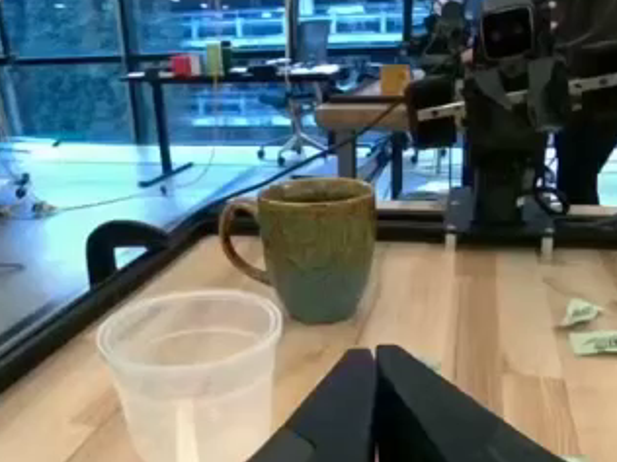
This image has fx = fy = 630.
The surface at [354, 30] or the surface at [235, 453]: which one is nearer the camera? Reply in plain English.
Should be the surface at [235, 453].
What's the distance from my viewpoint to the surface at [149, 8]? Reply in plain English.
About 4.88 m from the camera.
How far off is the surface at [200, 55] from whoever took this picture? Reply in plain English.
Close to 4.55 m.
In three-dimensional space, how far apart are the surface at [235, 453] and the surface at [149, 8]? Reply in plain English.
I get 4.99 m.
Depth to the surface at [57, 38], please. Reply in plain English.
Its depth is about 5.15 m.
Could you check if the surface at [108, 283] is closer to the camera than 1.4 m? True or false?
true
How far from the camera would you say the surface at [321, 363] is? Reply in plain English.
0.50 m.
Report the point-to-point distance between the surface at [200, 55] and the surface at [57, 38]. Reply in plain English.
Approximately 1.41 m.
